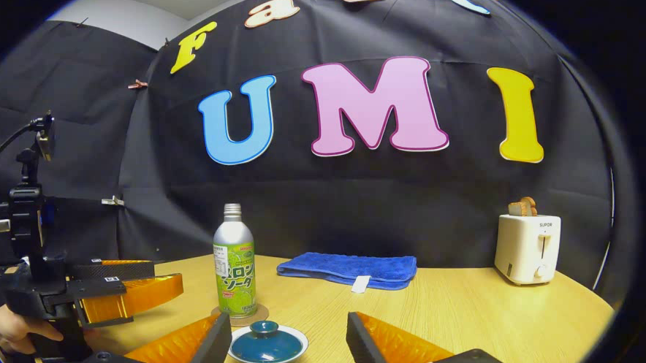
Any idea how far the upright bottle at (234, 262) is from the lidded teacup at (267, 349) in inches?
Looks like 7.2 inches.
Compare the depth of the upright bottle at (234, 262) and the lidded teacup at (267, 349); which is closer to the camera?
The lidded teacup, by the look of it.
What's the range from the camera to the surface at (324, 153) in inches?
27.5 inches or so.
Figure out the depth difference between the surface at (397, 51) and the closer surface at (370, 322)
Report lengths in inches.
Around 18.3 inches deeper.
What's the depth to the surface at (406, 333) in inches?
That's 3.8 inches.
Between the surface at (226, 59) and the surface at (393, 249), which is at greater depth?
The surface at (226, 59) sits farther back.
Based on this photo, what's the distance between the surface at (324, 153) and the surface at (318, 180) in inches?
I get 3.7 inches.
